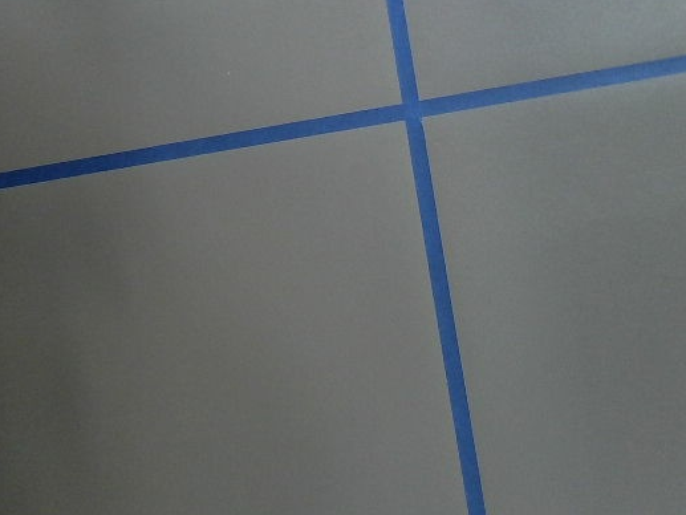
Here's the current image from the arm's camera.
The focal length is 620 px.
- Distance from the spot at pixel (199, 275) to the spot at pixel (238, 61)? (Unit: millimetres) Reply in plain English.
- The estimated distance from the spot at pixel (199, 275) to the spot at pixel (238, 61) is 132 millimetres.
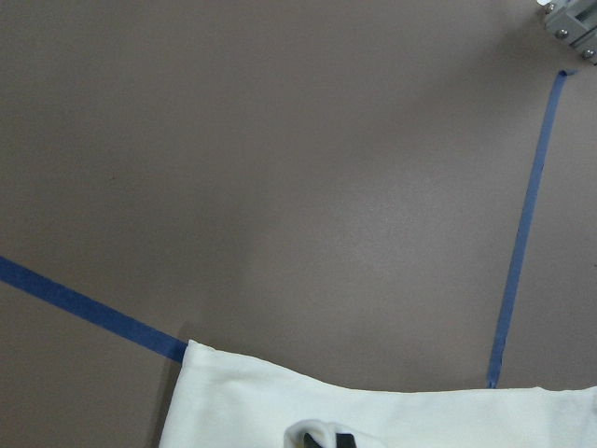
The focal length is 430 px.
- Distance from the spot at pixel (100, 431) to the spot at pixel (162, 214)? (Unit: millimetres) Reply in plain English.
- The estimated distance from the spot at pixel (100, 431) to the spot at pixel (162, 214) is 110 millimetres.
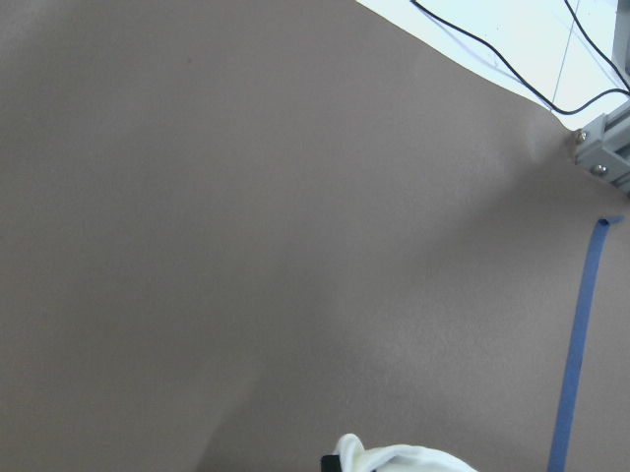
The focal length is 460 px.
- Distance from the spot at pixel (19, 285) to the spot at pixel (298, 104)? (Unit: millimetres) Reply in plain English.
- The estimated distance from the spot at pixel (19, 285) to the spot at pixel (298, 104) is 172 millimetres.
